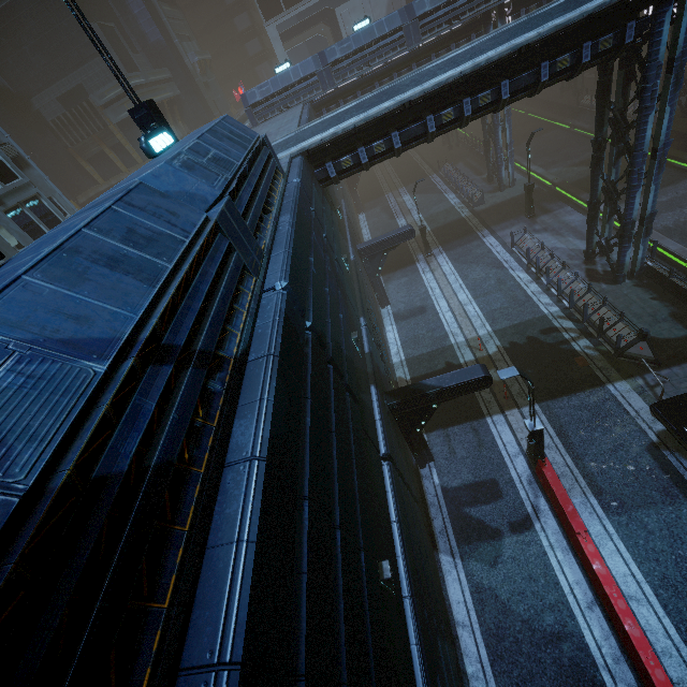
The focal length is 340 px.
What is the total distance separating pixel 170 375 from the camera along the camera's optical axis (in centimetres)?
347

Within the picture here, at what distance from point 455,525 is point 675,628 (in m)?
6.09

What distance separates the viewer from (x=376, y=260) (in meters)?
21.7

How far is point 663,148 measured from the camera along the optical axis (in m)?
13.7

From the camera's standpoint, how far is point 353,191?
36250mm

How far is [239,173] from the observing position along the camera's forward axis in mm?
6801

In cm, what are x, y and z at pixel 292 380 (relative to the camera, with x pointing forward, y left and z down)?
(468, 70, 50)

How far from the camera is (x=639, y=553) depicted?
10.6 metres

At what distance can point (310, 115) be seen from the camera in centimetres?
2123

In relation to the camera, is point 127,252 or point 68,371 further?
point 127,252

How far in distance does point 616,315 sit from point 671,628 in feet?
41.1

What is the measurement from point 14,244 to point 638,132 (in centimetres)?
2780

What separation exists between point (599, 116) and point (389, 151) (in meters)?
9.88

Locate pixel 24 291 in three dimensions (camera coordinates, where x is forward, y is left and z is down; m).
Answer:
(2.72, 2.53, -0.41)

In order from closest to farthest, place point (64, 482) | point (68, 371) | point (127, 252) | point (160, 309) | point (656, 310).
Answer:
point (64, 482) < point (68, 371) < point (160, 309) < point (127, 252) < point (656, 310)

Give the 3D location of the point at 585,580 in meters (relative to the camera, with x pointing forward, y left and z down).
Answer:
(10.66, -7.51, 7.34)

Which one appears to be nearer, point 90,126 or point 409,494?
point 409,494

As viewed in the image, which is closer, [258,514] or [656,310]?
[258,514]

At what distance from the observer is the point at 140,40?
1353 inches

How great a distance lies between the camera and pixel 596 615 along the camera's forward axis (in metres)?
10.0

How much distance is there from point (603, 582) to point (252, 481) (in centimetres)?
1204

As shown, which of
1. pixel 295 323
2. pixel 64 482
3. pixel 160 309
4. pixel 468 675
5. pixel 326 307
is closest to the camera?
pixel 64 482

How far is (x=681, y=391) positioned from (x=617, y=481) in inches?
186
